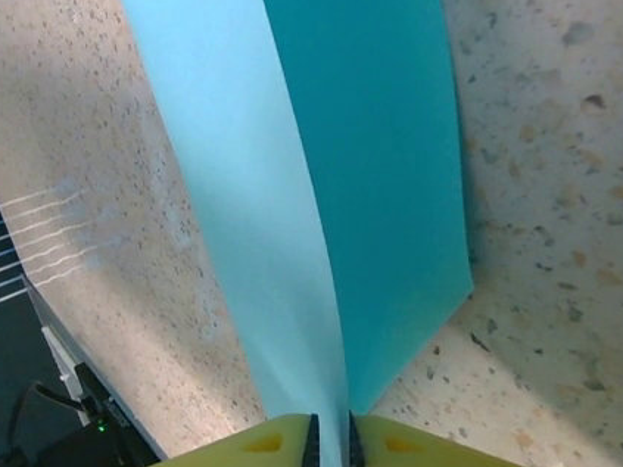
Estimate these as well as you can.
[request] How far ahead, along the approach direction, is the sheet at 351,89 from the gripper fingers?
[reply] 8 millimetres
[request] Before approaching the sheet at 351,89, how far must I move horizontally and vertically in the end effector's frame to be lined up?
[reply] right: 2 millimetres; up: 55 millimetres
